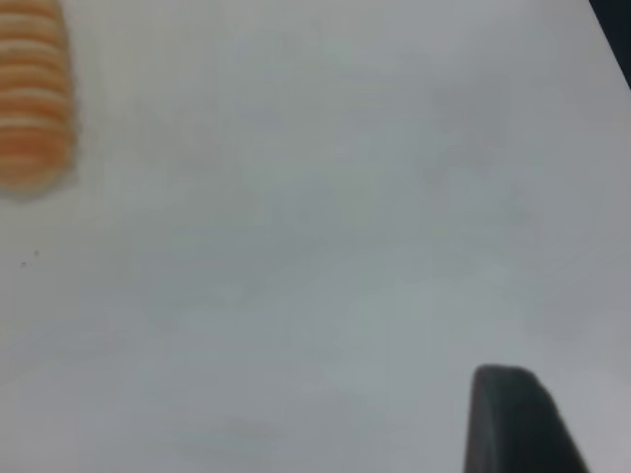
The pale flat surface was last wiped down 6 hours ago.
[request] How far into the scene is the bread @ 12,70, counting from the camera (inches)? Roughly is fine.
[reply] 17 inches
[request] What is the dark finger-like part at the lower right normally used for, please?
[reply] Gripping and holding things.
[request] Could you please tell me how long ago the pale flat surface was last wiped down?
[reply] It was last wiped down 6 hours ago.
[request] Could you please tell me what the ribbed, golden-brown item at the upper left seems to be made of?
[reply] It seems to be made of baked dough.
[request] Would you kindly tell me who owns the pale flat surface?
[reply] Sorry, I can't tell.
